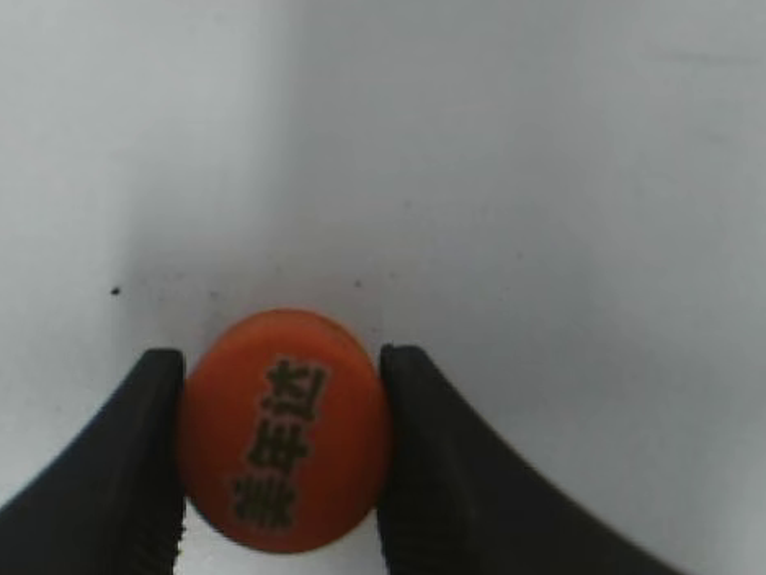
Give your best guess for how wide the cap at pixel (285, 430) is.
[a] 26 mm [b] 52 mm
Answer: a
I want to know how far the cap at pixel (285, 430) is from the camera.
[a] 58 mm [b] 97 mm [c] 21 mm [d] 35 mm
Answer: b
